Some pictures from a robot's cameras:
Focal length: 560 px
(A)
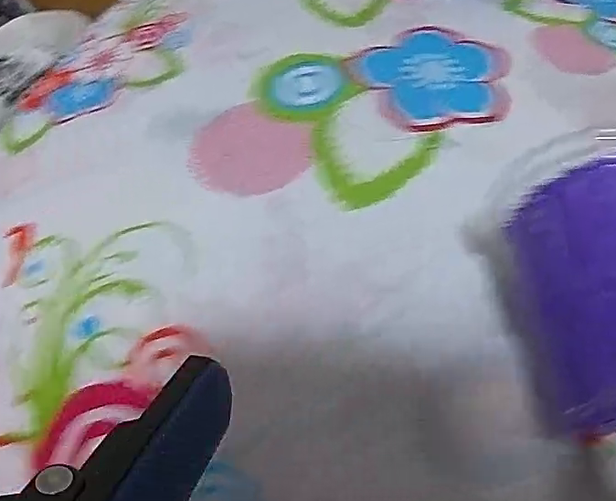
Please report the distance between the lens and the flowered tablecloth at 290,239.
Approx. 220 mm.
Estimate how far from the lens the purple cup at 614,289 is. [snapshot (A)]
Approx. 134 mm.
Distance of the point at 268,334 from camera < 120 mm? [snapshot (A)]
No.
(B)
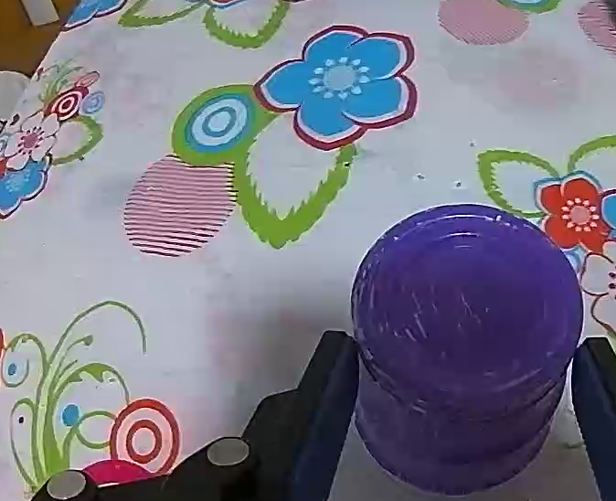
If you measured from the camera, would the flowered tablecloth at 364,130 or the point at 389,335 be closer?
The point at 389,335.
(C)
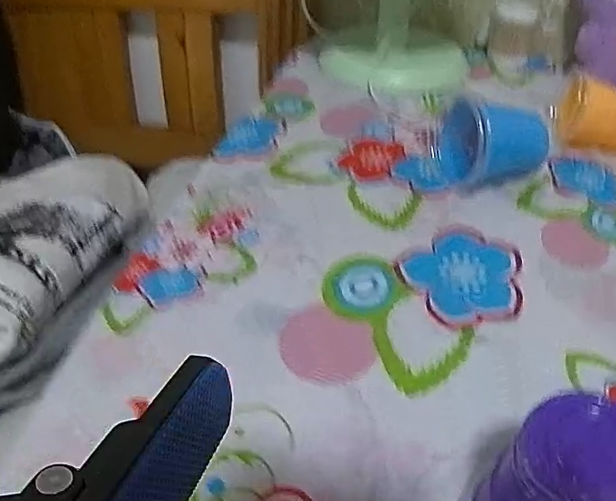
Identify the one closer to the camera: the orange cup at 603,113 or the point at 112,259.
The orange cup at 603,113.
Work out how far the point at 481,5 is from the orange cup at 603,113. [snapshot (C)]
Approx. 282 mm.
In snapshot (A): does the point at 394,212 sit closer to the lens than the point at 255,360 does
No.
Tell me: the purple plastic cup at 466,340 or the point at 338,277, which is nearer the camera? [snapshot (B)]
The purple plastic cup at 466,340.
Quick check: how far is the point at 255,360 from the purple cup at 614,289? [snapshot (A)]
Approx. 117 mm.
